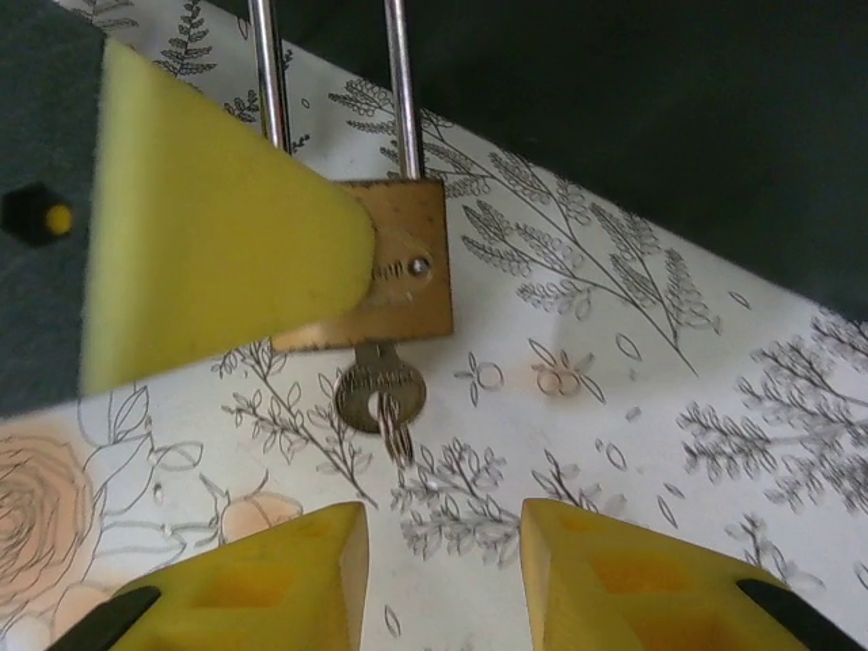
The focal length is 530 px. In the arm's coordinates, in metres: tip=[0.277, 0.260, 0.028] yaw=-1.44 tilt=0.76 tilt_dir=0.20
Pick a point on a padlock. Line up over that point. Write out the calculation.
Padlock: pixel (404, 265)
Spot straight below the gripper: (448, 523)
Gap right in the picture ≈ -0.005 m
Gap up in the picture ≈ 0.039 m
Picture right, in the arm's axes = (cos(yaw), sin(yaw)) = (cos(-1.44), sin(-1.44)) = (0.130, -0.991)
Picture up, in the arm's axes = (-sin(yaw), cos(yaw)) = (0.991, 0.130)
Move = gap right · picture right + gap up · picture up = -0.005 · (0.130, -0.991) + 0.039 · (0.991, 0.130) = (0.038, 0.010) m
Goal = tip + move = (0.277, 0.260) + (0.038, 0.010) = (0.315, 0.270) m
Length of the move = √(0.038² + 0.010²) = 0.039 m
Already lined up (within 0.02 m)? 0.039 ≥ 0.02, so no
